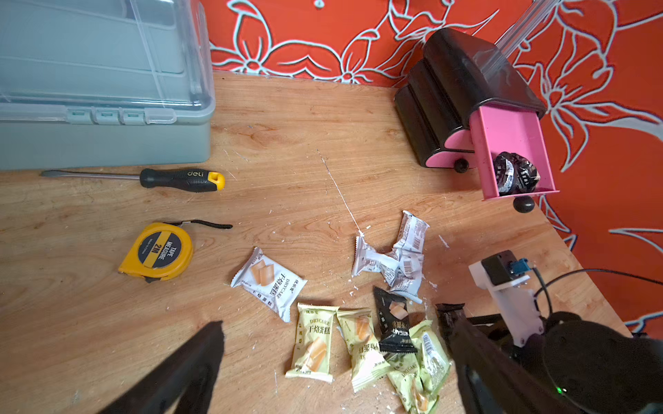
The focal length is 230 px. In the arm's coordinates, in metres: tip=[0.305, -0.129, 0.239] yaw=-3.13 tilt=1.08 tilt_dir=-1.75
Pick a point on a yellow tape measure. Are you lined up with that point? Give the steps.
Yellow tape measure: at (157, 259)
Where the gripper would land if lowered straight down: (270, 351)
Error right in the image ≈ -0.139 m
Error up in the image ≈ 0.081 m
Image right, in the arm's axes = (cos(yaw), sin(yaw)) = (cos(-3.13), sin(-3.13)) = (-1.000, -0.012)
Image up, in the arm's axes = (-sin(yaw), cos(yaw)) = (0.012, -1.000)
Move = error right × image right + error up × image up = -0.139 × (-1.000, -0.012) + 0.081 × (0.012, -1.000) = (0.140, -0.079) m
Target = tip + move = (0.305, -0.129) + (0.140, -0.079) = (0.445, -0.208) m
Length of the move = √(0.140² + (-0.079)²) = 0.161 m
Lined up (within 0.02 m)? 0.161 ≥ 0.02, so no
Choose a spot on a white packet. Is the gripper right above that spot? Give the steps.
White packet: at (277, 289)
Where the gripper would land if lowered straight down: (270, 351)
Error right in the image ≈ -0.003 m
Error up in the image ≈ 0.061 m
Image right, in the arm's axes = (cos(yaw), sin(yaw)) = (cos(-3.13), sin(-3.13)) = (-1.000, -0.012)
Image up, in the arm's axes = (-sin(yaw), cos(yaw)) = (0.012, -1.000)
Move = error right × image right + error up × image up = -0.003 × (-1.000, -0.012) + 0.061 × (0.012, -1.000) = (0.004, -0.061) m
Target = tip + move = (0.305, -0.129) + (0.004, -0.061) = (0.309, -0.190) m
Length of the move = √(0.004² + (-0.061)²) = 0.061 m
Lined up (within 0.02 m)? 0.061 ≥ 0.02, so no
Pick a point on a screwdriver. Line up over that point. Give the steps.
Screwdriver: at (194, 180)
Where the gripper would land if lowered straight down: (270, 351)
Error right in the image ≈ -0.131 m
Error up in the image ≈ 0.184 m
Image right, in the arm's axes = (cos(yaw), sin(yaw)) = (cos(-3.13), sin(-3.13)) = (-1.000, -0.012)
Image up, in the arm's axes = (-sin(yaw), cos(yaw)) = (0.012, -1.000)
Move = error right × image right + error up × image up = -0.131 × (-1.000, -0.012) + 0.184 × (0.012, -1.000) = (0.133, -0.182) m
Target = tip + move = (0.305, -0.129) + (0.133, -0.182) = (0.438, -0.311) m
Length of the move = √(0.133² + (-0.182)²) = 0.225 m
Lined up before moving (within 0.02 m)? 0.225 ≥ 0.02, so no
